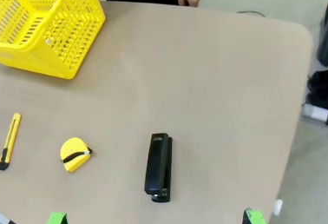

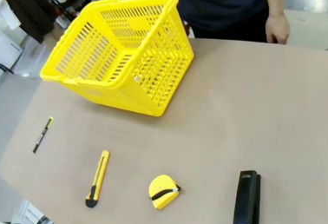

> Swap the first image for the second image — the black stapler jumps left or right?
right
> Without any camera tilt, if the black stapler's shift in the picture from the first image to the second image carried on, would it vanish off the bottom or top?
bottom
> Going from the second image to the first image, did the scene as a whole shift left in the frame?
yes
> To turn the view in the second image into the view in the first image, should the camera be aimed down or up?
down
